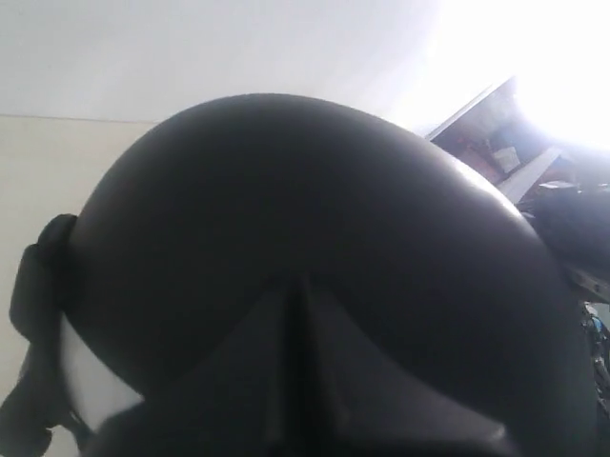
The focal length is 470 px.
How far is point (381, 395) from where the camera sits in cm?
6.6

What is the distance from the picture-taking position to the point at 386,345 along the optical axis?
11.1 cm

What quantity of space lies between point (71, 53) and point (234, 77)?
25.0cm

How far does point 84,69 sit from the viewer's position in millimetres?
560

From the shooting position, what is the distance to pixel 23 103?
0.560 m

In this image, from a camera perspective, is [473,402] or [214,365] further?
[473,402]

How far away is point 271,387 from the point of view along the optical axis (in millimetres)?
68

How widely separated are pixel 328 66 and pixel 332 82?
64 mm

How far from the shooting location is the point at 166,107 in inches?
27.40

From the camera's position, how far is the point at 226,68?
27.29 inches

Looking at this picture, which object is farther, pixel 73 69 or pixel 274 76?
pixel 274 76

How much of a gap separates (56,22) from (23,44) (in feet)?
0.141

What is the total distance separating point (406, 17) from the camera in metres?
0.867

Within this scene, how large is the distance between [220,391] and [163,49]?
1.954 ft

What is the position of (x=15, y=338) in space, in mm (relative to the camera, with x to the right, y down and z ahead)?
(-253, 116, 417)

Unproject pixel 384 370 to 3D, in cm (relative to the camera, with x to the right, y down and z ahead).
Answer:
(1.3, 2.6, 7.5)

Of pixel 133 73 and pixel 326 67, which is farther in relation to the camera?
pixel 326 67
